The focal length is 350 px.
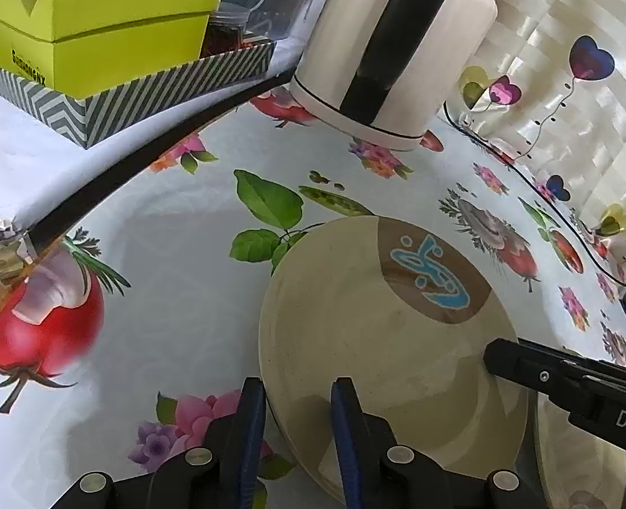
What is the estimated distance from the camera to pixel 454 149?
38.1 centimetres

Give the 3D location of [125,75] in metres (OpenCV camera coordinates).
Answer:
(-0.136, -0.140, 0.212)

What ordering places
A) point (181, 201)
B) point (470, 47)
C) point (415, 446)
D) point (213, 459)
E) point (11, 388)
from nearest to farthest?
point (213, 459), point (11, 388), point (415, 446), point (181, 201), point (470, 47)

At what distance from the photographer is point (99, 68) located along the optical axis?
0.19 meters

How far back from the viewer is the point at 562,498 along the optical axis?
125 millimetres

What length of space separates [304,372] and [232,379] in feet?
0.10

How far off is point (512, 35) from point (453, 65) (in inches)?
6.45

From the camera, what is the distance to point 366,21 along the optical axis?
8.94 inches

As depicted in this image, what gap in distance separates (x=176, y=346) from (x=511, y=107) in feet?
1.68

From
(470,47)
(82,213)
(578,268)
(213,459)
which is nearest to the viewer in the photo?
(213,459)

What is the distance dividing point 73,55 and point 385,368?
262mm

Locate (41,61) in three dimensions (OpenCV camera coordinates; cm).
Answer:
(-17.7, -14.0, 15.7)

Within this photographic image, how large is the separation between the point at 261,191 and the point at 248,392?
13.1 cm

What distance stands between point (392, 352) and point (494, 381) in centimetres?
6.3

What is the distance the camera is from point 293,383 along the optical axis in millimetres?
118

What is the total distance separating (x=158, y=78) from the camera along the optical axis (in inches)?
7.93

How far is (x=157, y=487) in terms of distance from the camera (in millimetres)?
56

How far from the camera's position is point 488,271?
24.4cm

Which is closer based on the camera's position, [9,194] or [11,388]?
[11,388]

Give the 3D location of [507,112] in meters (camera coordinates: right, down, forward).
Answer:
(0.280, -0.213, 0.421)

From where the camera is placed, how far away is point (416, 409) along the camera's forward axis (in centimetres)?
14.0

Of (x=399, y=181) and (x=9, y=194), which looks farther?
(x=399, y=181)
